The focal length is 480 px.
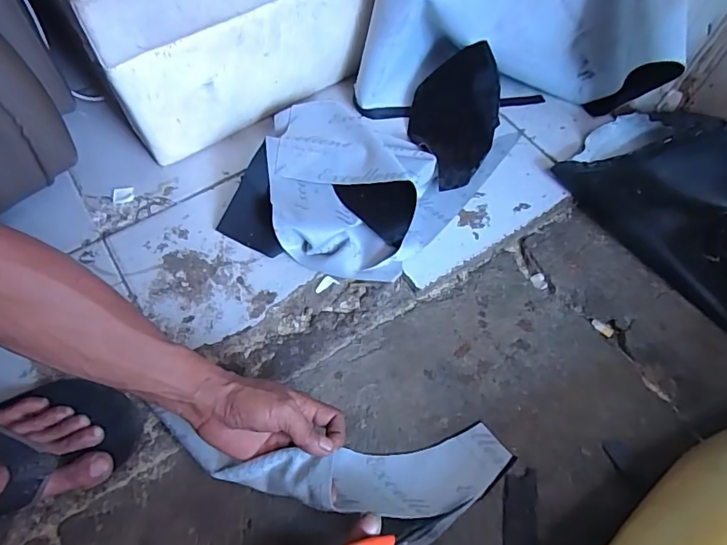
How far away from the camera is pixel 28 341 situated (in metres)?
0.373

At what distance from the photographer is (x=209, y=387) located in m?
0.429

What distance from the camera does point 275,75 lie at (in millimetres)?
678

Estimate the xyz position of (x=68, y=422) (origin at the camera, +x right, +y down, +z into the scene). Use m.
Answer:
(-0.304, 0.155, 0.499)

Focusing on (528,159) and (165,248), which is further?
(528,159)

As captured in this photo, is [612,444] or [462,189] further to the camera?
[462,189]

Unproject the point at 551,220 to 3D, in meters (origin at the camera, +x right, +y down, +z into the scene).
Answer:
(0.262, -0.072, 0.676)

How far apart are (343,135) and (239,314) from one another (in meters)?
0.275

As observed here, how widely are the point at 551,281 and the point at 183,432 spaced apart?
0.473 m

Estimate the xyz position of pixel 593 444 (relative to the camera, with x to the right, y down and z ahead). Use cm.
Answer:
(24.6, 18.4, 51.9)

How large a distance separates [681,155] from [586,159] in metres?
0.119

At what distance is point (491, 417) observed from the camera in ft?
1.752

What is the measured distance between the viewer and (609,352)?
1.904 feet

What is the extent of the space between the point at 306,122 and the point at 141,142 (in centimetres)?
24.1

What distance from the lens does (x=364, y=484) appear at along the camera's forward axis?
0.496 meters

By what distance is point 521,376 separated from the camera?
1.834 feet

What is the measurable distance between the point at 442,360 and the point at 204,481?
0.950ft

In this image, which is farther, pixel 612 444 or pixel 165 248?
pixel 165 248

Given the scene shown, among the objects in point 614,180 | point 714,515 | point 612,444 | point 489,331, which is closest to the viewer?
point 714,515

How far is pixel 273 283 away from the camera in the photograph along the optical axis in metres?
0.607

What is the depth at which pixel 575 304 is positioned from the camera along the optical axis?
60.8 centimetres

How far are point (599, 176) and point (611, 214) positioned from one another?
0.055m

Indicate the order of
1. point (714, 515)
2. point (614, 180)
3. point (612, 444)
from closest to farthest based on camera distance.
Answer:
point (714, 515) < point (612, 444) < point (614, 180)
